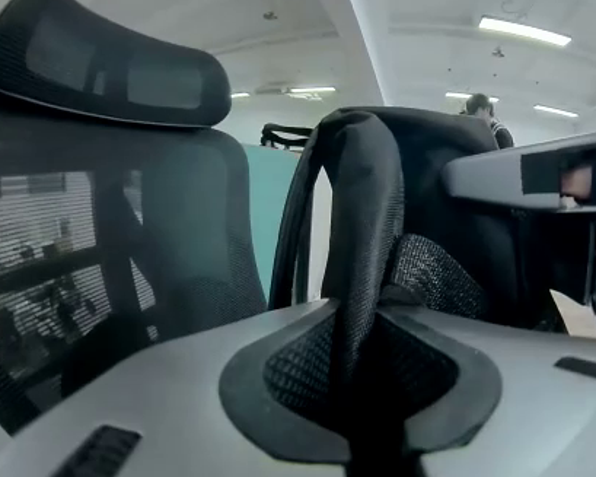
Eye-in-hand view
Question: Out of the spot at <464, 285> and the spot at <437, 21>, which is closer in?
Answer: The spot at <464, 285> is closer to the camera.

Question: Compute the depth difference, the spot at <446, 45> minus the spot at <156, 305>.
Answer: By about 1834 mm.

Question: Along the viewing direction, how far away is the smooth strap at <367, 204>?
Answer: About 100 mm.

